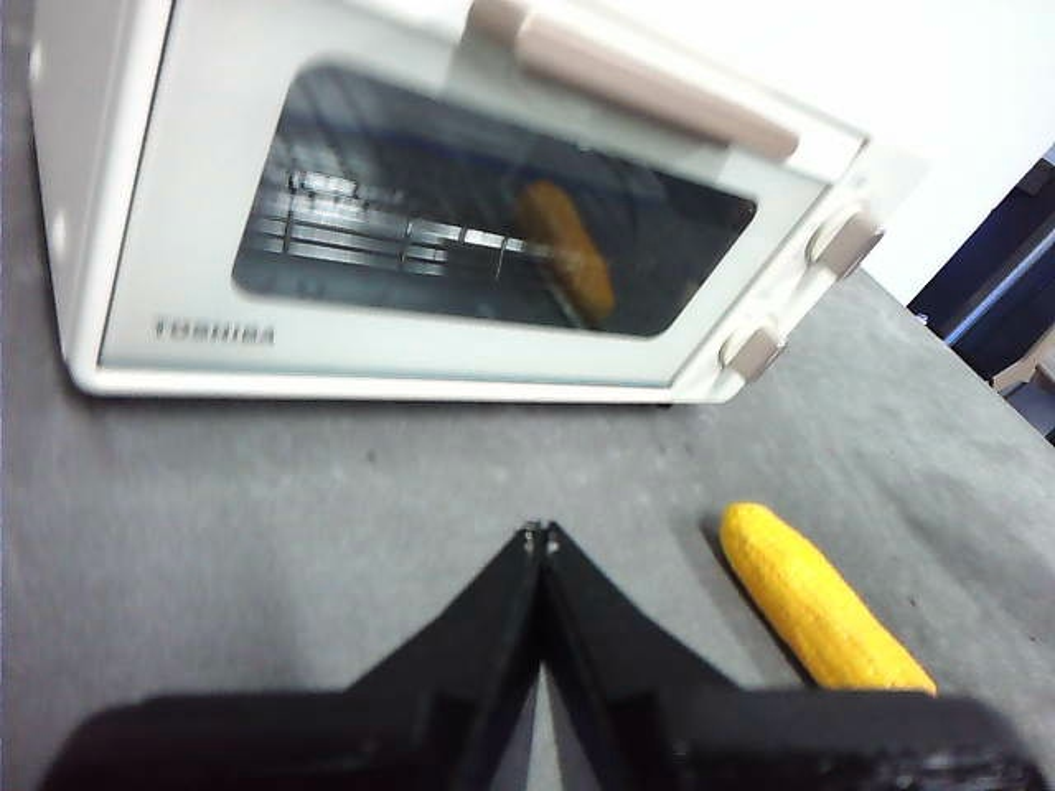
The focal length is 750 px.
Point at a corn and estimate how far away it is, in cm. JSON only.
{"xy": [816, 602], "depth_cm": 36.6}
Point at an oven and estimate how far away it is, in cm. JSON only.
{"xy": [200, 297], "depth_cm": 25.2}
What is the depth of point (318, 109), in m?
0.221
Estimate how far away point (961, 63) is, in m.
1.196
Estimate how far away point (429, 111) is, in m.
0.237
